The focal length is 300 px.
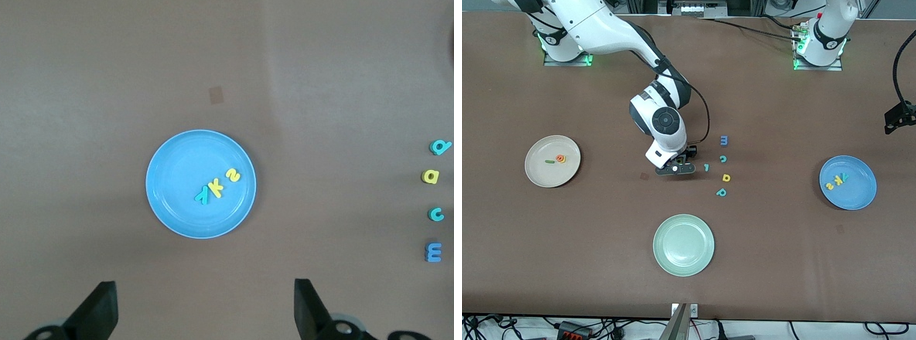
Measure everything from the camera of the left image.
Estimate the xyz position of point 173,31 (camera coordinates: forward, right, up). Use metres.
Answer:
(0.533, -0.095, 0.247)

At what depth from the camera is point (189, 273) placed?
0.57 m

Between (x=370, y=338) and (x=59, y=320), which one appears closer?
(x=370, y=338)

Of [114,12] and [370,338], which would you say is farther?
[114,12]

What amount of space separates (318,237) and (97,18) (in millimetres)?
570

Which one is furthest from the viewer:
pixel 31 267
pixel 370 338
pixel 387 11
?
pixel 31 267

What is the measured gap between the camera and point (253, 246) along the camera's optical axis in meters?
0.57

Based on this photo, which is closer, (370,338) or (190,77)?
(370,338)

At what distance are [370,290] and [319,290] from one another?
0.315 ft

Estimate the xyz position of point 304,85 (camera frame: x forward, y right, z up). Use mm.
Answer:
(538, 138, 152)

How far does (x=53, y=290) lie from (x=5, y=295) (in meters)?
0.10

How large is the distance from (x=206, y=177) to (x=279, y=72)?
0.761 feet

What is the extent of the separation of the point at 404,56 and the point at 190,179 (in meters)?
0.44

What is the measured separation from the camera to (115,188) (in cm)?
56.3

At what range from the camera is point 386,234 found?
55.9cm

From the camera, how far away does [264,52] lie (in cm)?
53.4

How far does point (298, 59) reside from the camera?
21.01 inches

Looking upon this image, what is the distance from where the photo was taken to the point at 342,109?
0.54 m

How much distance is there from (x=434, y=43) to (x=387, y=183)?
0.26 meters

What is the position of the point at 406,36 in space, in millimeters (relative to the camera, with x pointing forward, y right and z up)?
(525, 317, 236)

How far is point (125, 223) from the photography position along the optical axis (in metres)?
0.57

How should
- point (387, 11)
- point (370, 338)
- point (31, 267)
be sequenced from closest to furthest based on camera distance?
point (370, 338) → point (387, 11) → point (31, 267)

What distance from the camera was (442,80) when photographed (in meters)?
0.53
